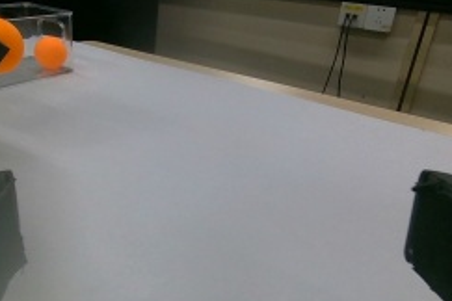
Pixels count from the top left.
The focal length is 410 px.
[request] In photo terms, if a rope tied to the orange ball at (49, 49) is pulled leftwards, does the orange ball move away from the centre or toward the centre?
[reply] Away from the centre
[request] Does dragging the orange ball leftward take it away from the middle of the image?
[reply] Yes
